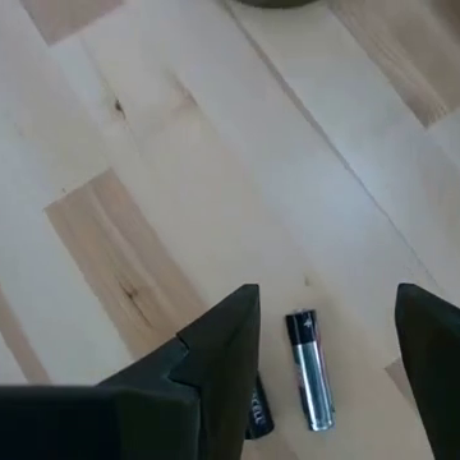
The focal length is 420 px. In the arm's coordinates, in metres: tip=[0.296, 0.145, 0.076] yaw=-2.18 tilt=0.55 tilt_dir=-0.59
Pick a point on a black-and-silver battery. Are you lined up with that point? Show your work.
Black-and-silver battery: pixel (300, 321)
Where the gripper would land: (313, 305)
Offset right in the picture ≈ -0.006 m
Offset up in the picture ≈ -0.007 m
Picture right, in the arm's axes = (cos(yaw), sin(yaw)) = (cos(-2.18), sin(-2.18)) = (-0.572, -0.820)
Picture up, in the arm's axes = (-sin(yaw), cos(yaw)) = (0.820, -0.572)
Move = offset right × picture right + offset up × picture up = -0.006 × (-0.572, -0.820) + (-0.007) × (0.820, -0.572) = (-0.002, 0.009) m
New position = tip + move = (0.296, 0.145) + (-0.002, 0.009) = (0.294, 0.154) m
Length of the move = √((-0.002)² + 0.009²) = 0.009 m
Lined up (within 0.02 m)? 0.009 < 0.02, so yes
